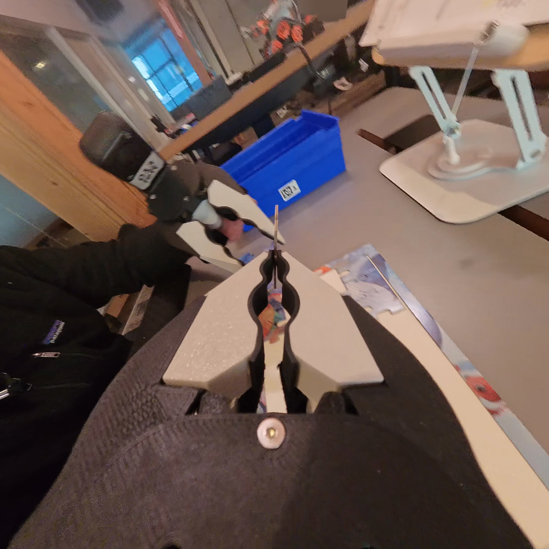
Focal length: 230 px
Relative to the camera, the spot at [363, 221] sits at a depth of 0.376 m.
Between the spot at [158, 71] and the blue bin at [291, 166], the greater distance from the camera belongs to the spot at [158, 71].
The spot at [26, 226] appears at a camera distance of 1.846 m.
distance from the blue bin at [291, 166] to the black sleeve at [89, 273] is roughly 0.446 m
